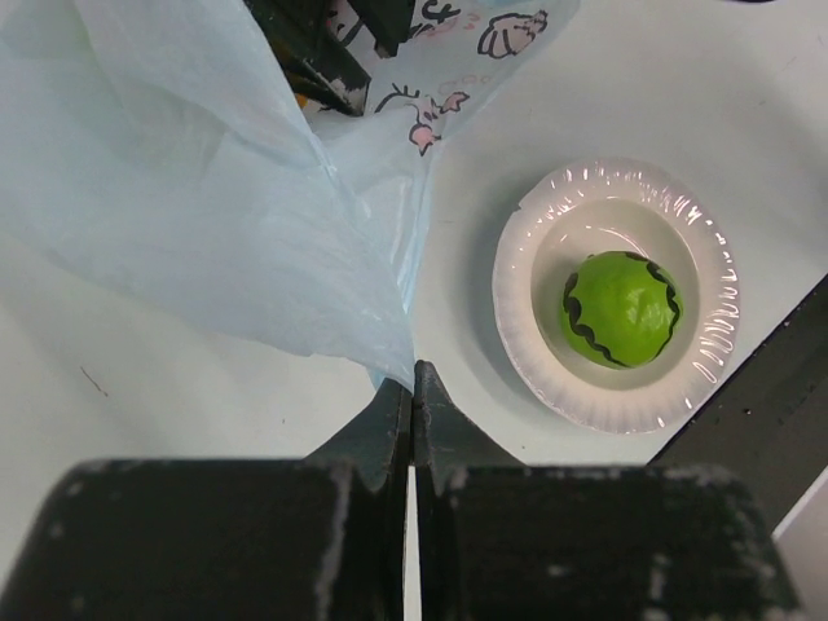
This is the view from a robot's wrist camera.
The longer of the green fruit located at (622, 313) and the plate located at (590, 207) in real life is the plate.
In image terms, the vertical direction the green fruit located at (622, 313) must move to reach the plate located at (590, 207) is up.
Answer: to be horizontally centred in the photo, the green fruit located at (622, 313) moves left.
